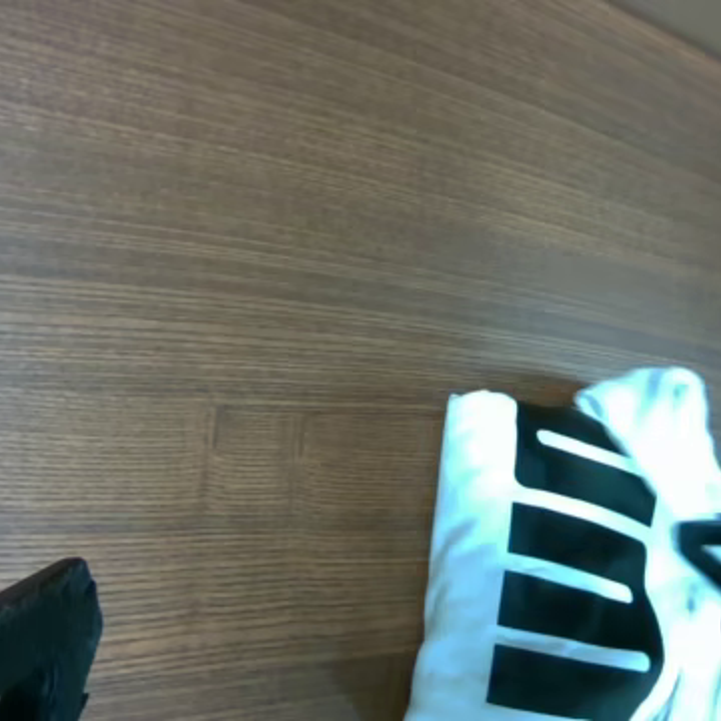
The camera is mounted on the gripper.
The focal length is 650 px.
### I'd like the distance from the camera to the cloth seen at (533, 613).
Approximately 28cm

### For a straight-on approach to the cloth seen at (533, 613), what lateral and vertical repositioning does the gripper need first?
5cm right / 15cm down

